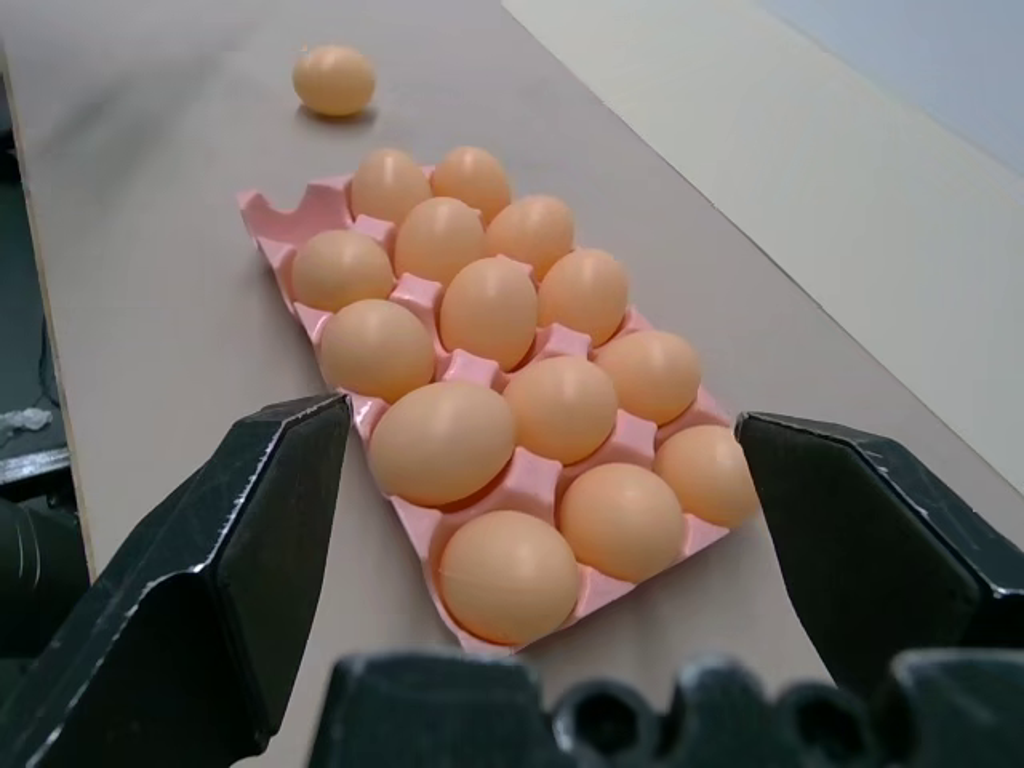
### How wide does the hand have to open to take the loose egg seen at <335, 79>, in millimetres? Leave out the unit.
48

### Which is nearer to us in this shot, the loose egg seen at <335, 79> or the carton seen at <271, 215>?
carton

### Checking: how far is the loose egg seen at <335, 79> from the carton seen at <271, 215>, in millimetres? Leave out the unit.
134

